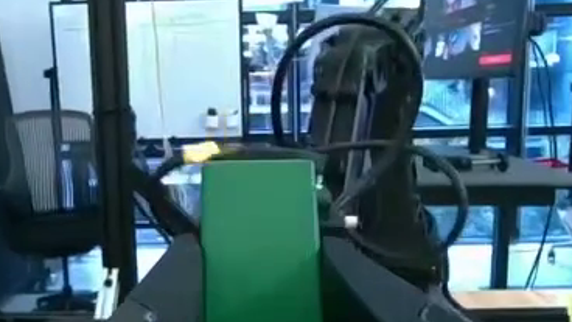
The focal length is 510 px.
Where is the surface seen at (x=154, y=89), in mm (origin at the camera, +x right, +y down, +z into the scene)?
(-833, -451, 3131)

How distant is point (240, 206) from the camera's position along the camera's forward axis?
0.329ft

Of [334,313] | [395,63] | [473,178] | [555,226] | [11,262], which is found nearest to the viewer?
[334,313]

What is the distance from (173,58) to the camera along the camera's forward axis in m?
3.115

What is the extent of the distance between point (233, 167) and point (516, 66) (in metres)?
1.024

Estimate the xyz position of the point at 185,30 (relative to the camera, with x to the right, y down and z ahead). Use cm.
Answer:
(-62.7, -80.9, 310.0)

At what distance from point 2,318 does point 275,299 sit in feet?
2.266

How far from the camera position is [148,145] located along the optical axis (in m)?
3.172

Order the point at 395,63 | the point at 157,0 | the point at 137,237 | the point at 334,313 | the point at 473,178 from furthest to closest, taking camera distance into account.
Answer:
1. the point at 157,0
2. the point at 473,178
3. the point at 137,237
4. the point at 395,63
5. the point at 334,313

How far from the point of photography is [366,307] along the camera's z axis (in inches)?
3.19

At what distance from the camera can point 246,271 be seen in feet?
0.316

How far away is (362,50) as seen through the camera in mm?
402

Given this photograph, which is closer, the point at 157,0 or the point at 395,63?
the point at 395,63

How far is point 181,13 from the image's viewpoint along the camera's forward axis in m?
3.085

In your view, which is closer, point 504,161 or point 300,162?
point 300,162

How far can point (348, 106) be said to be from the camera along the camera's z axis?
38.9 cm

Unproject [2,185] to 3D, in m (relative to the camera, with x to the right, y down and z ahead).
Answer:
(-1.389, 0.121, 2.331)

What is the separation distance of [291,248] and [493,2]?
3.738ft

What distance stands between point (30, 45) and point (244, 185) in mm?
3622

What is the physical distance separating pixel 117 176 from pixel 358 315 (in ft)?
1.774

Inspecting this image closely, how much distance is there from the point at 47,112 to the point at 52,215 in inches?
20.77

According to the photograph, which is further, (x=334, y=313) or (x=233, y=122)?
(x=233, y=122)

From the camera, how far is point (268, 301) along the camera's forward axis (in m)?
0.094
